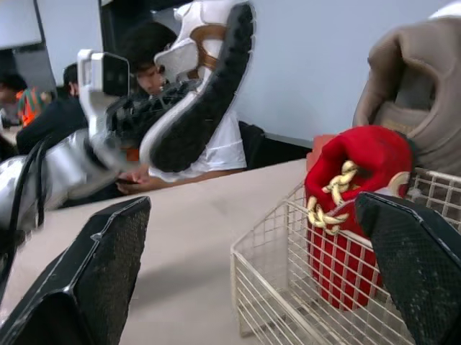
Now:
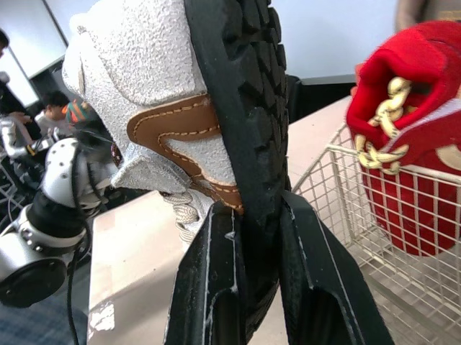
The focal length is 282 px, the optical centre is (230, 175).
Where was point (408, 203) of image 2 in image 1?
[339, 261]
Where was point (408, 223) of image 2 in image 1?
[336, 279]
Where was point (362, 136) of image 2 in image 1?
[315, 198]
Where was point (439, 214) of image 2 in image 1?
[361, 274]
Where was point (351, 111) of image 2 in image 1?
[310, 176]
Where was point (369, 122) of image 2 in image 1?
[323, 189]
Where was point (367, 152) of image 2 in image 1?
[316, 212]
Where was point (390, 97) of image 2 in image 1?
[342, 174]
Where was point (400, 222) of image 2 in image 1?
[330, 276]
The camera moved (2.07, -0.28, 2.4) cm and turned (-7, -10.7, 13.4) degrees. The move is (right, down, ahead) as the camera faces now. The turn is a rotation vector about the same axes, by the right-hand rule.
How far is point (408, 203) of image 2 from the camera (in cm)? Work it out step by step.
Same point in image 1: (339, 261)
Lens distortion: small
Without the rotation = (339, 261) rotated by (7, 10.7, -13.4) degrees = (416, 196)
Disparity in x = 416 - 408 = 8 px, too small to triangulate
Depth ~ 18.6 cm
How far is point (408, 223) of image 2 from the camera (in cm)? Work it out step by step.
Same point in image 1: (336, 279)
Lens distortion: small
Without the rotation = (336, 279) rotated by (7, 10.7, -13.4) degrees = (416, 215)
Disparity in x = 416 - 408 = 8 px, too small to triangulate
Depth ~ 19.8 cm
